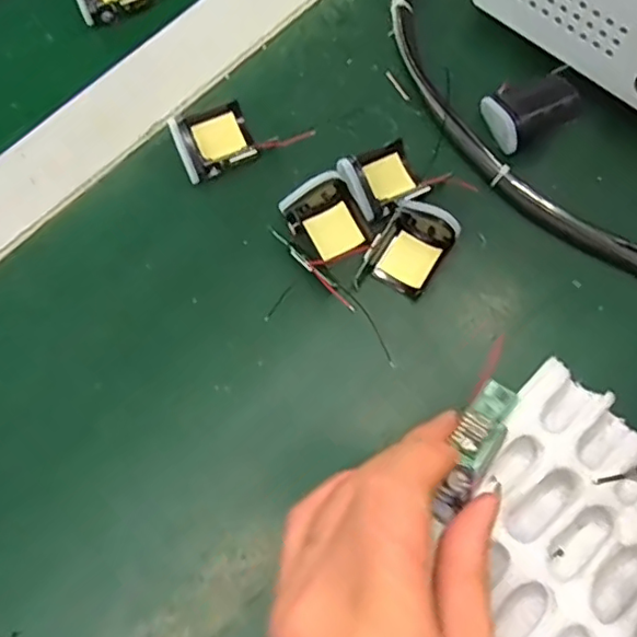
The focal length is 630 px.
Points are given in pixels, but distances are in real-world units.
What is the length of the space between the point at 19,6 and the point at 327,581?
386 mm

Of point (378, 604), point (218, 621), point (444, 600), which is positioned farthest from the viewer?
point (218, 621)

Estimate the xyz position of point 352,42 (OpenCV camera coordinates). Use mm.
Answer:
(20, -164, 374)

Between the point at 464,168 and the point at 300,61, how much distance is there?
4.54 inches

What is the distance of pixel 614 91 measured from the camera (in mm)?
342

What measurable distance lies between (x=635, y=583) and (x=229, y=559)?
0.18 meters

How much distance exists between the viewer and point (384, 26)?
37.5cm

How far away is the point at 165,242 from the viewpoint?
33.3cm

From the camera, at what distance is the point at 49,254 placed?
32.9 cm

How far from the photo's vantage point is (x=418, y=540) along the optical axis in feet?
0.56

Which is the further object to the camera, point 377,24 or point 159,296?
point 377,24

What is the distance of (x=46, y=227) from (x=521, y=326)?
253mm

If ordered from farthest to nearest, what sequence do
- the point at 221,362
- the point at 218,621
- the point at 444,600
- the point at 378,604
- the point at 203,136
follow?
the point at 203,136 > the point at 221,362 > the point at 218,621 > the point at 444,600 > the point at 378,604

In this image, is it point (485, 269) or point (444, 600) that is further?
point (485, 269)

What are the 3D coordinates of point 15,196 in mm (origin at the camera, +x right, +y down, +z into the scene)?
(-163, -66, 340)

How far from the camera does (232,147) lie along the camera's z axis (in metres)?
0.35

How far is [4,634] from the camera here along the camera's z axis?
0.912ft

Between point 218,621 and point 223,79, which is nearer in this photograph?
point 218,621

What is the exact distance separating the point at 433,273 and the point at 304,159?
0.314 ft

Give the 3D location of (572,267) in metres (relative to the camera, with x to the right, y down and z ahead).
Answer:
(0.134, -0.027, 0.331)

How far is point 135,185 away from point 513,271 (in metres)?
0.21

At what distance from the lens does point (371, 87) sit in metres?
0.36

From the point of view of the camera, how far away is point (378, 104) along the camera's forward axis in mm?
361
